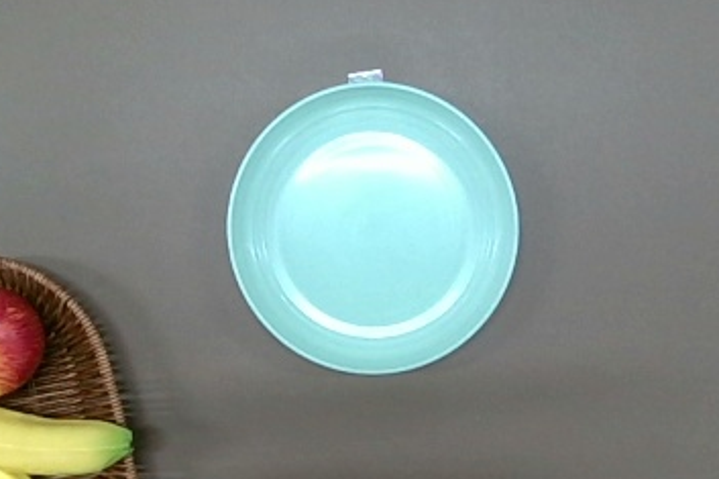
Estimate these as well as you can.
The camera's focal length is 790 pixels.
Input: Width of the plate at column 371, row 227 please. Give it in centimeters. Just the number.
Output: 19.7
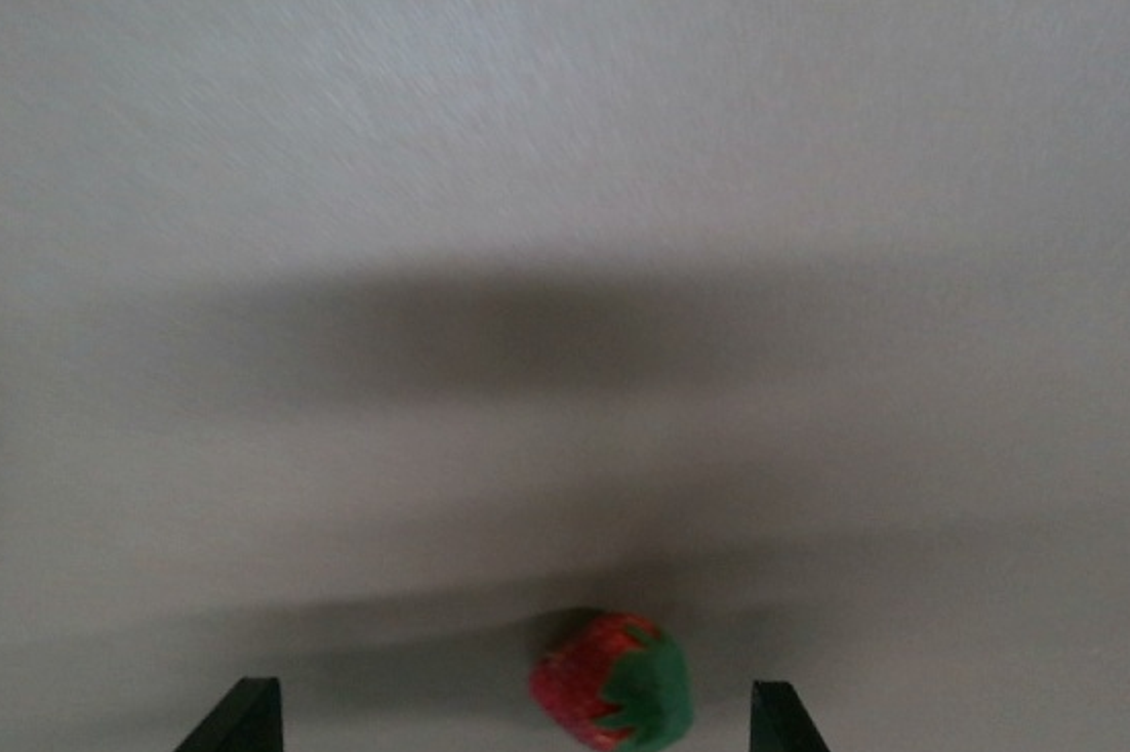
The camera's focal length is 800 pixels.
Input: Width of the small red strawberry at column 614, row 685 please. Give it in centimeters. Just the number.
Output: 3.1
